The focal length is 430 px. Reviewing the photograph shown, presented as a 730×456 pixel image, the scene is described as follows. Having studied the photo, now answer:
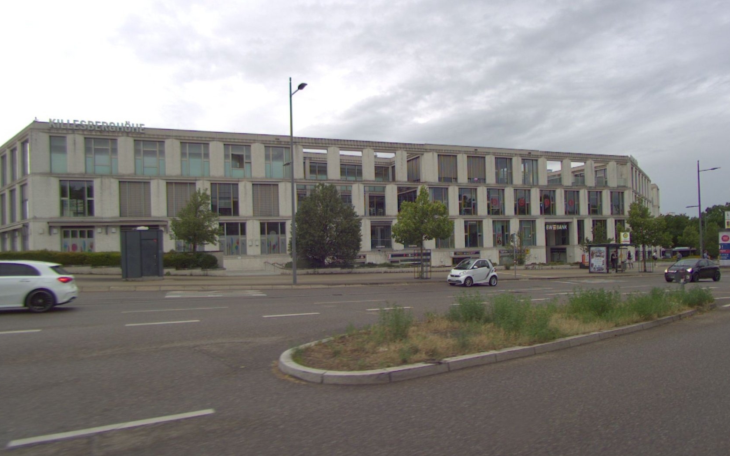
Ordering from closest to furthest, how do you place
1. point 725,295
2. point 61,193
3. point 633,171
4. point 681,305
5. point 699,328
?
point 699,328
point 681,305
point 725,295
point 61,193
point 633,171

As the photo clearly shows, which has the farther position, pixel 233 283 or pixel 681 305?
pixel 233 283

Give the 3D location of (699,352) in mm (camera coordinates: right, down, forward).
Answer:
(4859, 1739, 6290)

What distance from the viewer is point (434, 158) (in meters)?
53.4

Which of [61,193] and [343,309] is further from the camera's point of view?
[61,193]

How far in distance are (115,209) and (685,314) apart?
44.2 metres

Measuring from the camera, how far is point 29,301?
11592 mm

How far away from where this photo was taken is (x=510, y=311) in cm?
727

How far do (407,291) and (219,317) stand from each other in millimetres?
10256

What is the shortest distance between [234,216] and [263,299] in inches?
1265

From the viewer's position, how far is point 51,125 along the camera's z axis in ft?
129

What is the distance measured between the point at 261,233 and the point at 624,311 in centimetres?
4057

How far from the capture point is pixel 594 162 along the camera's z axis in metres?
69.1

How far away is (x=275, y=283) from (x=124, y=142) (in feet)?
98.0

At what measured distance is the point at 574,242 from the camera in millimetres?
60554

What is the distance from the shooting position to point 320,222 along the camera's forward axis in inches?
1269

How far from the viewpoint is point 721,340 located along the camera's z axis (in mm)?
7199

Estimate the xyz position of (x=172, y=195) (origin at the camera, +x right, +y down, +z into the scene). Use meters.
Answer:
(-19.44, -3.15, 42.90)

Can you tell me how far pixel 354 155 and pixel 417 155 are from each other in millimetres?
9354

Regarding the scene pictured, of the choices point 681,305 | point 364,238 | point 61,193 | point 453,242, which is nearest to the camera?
point 681,305

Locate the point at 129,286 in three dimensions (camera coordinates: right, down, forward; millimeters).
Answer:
(-10210, 2446, 18300)

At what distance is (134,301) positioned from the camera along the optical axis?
1361 cm

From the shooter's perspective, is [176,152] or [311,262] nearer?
[311,262]
